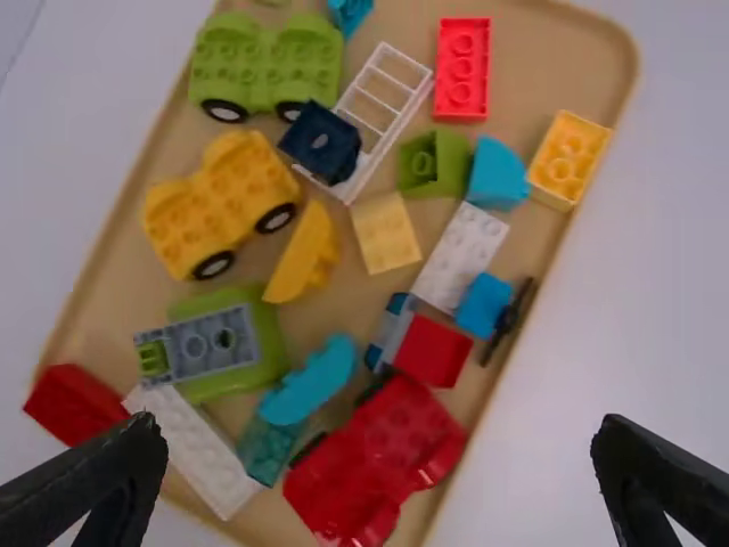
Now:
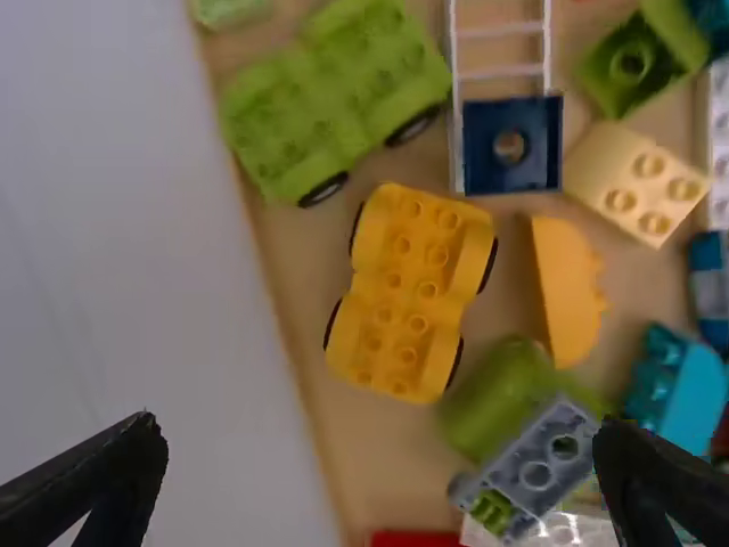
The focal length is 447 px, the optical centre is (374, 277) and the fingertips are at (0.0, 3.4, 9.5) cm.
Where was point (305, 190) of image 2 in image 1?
[210, 96]
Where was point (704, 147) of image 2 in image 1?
[435, 240]
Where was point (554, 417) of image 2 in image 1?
[231, 315]
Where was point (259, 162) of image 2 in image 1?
[201, 67]
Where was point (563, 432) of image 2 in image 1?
[229, 327]
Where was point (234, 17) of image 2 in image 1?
out of view
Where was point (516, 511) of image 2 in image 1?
[167, 369]
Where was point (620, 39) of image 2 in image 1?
[424, 147]
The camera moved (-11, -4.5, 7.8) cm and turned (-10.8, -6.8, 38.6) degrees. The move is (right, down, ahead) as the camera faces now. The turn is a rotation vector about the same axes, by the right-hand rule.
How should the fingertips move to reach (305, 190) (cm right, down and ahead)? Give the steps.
In image 1: (210, 96)
Lens distortion: small
Corrected for the turn = (210, 96) rotated by (10.8, 6.8, -38.6) degrees = (151, 141)
Disparity in x = 151 - 305 = -154 px
Pixels from centre = 151 - 374 = -223 px
Depth = (focal length · move right - pixels from centre · move ahead) / disparity = (447 · (-11) - (-223) · 7.8) / (-154) = (-4917 - (-1739.4)) / (-154) = -3177.6 / (-154) = 20.6 cm
Right of the camera = (x - centre x) · depth / focal length = (305 - 374) · 20.6 / 447 = -3.2 cm
Down from the camera = (y - centre y) · depth / focal length = (190 - 277) · 20.6 / 447 = -4.0 cm
Offset = (right, down, depth) - fingertips = (-3.2, -4.0, 20.6) - (0.0, 3.4, 9.5) = (-3.2, -7.4, 11.1) cm
Between the fingers? no
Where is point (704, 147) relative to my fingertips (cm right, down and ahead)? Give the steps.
In image 1: (435, 240)
Lens distortion: small
Corrected for the turn = (435, 240) rotated by (10.8, 6.8, -38.6) degrees = (422, 107)
Disparity in x = 422 - 704 = -282 px
Pixels from centre = 422 - 374 = 48 px
Depth = (focal length · move right - pixels from centre · move ahead) / disparity = (447 · (-11) - 48 · 7.8) / (-282) = (-4917 - 374.4) / (-282) = -5291.4 / (-282) = 18.8 cm
Right of the camera ≈ 14.1 cm
Down from the camera ≈ -5.6 cm
Offset = (right, down, depth) - fingertips = (14.1, -5.6, 18.8) - (0.0, 3.4, 9.5) = (14.1, -9.0, 9.3) cm
Between the fingers? no
